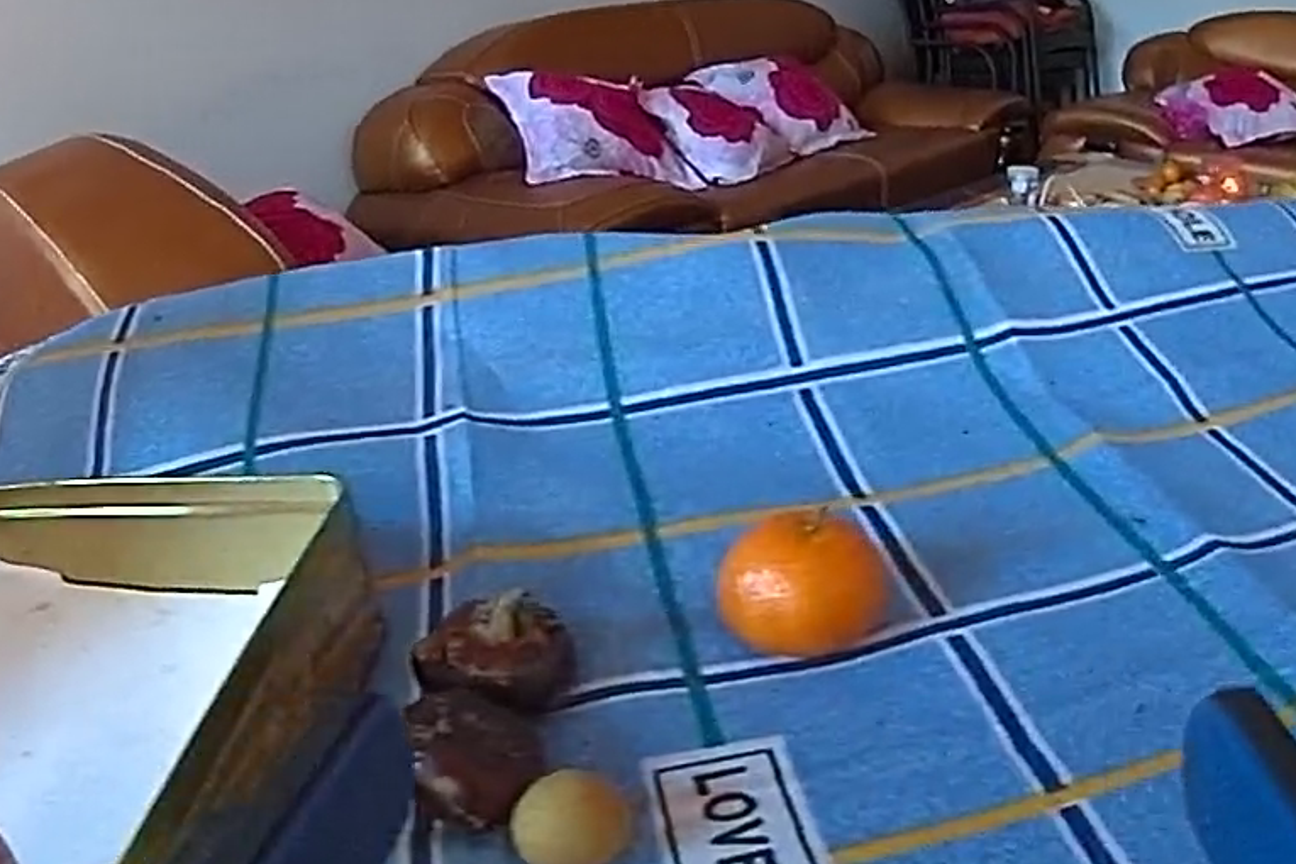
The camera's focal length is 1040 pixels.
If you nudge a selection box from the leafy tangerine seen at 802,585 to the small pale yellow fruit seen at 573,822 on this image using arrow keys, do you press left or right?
left
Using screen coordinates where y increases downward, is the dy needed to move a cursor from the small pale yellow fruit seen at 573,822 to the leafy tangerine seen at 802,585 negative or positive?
negative
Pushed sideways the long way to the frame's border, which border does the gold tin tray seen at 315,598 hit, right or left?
right
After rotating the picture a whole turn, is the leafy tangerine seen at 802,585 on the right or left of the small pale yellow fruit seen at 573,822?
right
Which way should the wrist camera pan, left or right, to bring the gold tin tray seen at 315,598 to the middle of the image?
left
